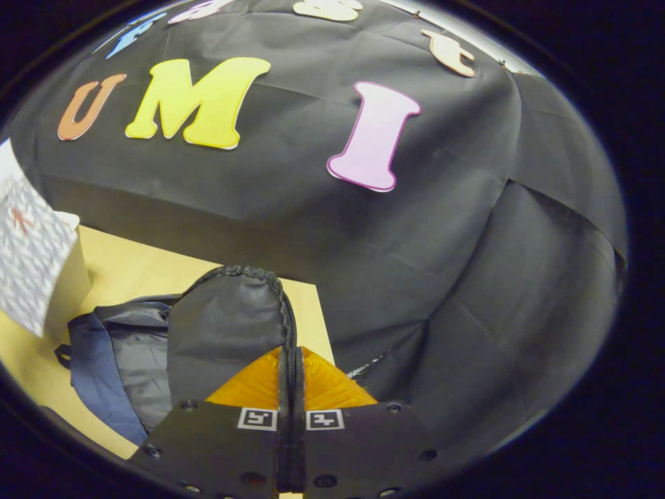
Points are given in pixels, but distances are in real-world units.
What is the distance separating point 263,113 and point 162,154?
0.933 feet

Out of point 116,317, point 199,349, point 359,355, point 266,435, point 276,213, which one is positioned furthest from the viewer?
point 359,355

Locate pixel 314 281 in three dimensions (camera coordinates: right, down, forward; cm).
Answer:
(-5.5, 11.2, 70.1)

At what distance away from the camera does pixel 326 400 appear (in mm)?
78

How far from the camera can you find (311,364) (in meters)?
0.113

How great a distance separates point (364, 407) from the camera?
6.7 cm

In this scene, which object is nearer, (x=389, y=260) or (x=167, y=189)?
(x=167, y=189)

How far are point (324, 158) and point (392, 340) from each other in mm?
748

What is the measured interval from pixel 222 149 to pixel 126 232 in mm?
433

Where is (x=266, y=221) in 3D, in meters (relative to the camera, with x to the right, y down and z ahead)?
(-0.163, -0.083, 0.556)

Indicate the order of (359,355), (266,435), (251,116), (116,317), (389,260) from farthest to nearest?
1. (359,355)
2. (389,260)
3. (251,116)
4. (116,317)
5. (266,435)

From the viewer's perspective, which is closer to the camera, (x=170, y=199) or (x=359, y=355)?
(x=170, y=199)

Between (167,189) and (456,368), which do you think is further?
(456,368)

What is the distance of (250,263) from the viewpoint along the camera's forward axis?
637 millimetres

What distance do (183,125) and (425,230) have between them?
71.3cm

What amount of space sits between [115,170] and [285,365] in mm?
729

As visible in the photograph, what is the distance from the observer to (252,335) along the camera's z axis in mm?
141

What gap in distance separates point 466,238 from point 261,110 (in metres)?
0.691

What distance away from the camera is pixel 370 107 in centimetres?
42.8

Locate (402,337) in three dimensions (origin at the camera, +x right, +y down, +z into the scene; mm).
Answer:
(288, 373, 798)

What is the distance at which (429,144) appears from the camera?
500mm

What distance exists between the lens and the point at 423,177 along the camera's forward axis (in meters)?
0.544

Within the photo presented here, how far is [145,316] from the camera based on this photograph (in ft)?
0.981
